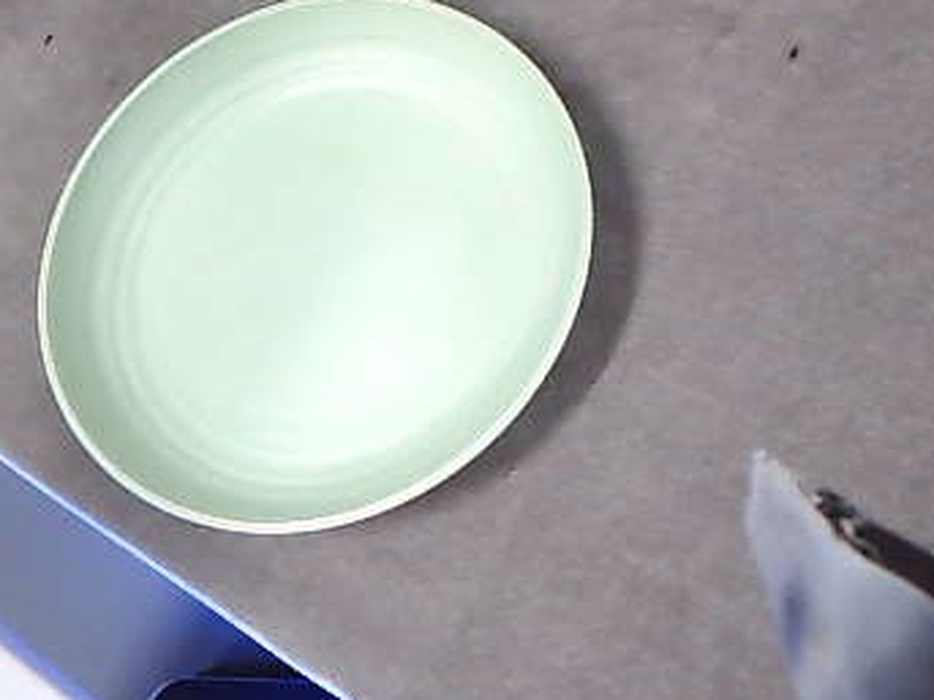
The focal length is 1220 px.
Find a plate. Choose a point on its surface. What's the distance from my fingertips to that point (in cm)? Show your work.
Where the fingertips would meet: at (341, 508), depth ≈ 13.4 cm
Plate: at (317, 246), depth ≈ 43.6 cm
Ahead = object depth − fingertip depth = 43.6 − 13.4 = 30.2 cm
Right of the fingertips ≈ -0.9 cm
Down from the fingertips ≈ -3.5 cm
Total distance = √(ahead² + right² + down²) = √(30.2² + (-0.9)² + (-3.5)²) = 30.4 cm
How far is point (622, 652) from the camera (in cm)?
35.3
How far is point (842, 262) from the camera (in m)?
0.37
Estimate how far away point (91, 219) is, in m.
0.46
